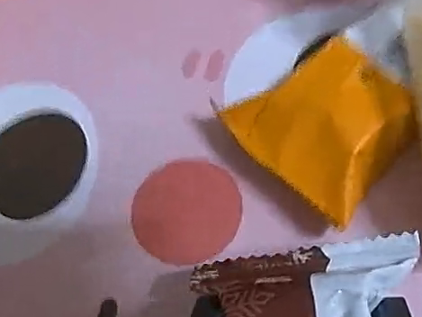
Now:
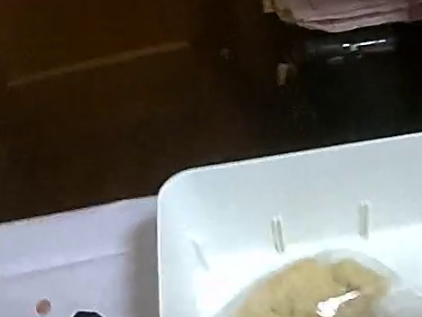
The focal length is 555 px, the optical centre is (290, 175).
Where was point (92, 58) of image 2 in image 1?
out of view
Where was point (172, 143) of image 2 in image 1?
out of view
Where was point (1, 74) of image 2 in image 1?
out of view
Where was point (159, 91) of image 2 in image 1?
out of view
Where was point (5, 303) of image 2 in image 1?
out of view
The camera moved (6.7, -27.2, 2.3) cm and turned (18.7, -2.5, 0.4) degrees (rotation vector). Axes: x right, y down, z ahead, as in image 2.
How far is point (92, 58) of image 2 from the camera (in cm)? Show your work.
Same point in image 1: out of view, so can't triangulate
Depth: about 140.4 cm
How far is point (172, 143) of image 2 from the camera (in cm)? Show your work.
Same point in image 1: out of view, so can't triangulate
Depth: about 144.2 cm
